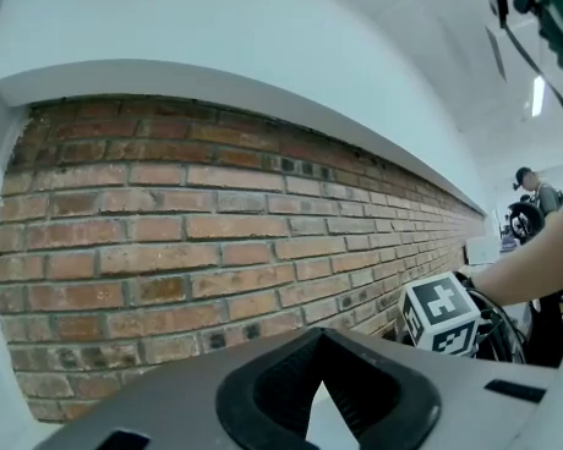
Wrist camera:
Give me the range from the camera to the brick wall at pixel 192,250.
About 14.6 inches
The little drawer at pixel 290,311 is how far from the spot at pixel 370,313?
Not found
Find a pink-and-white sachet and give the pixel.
Not in view
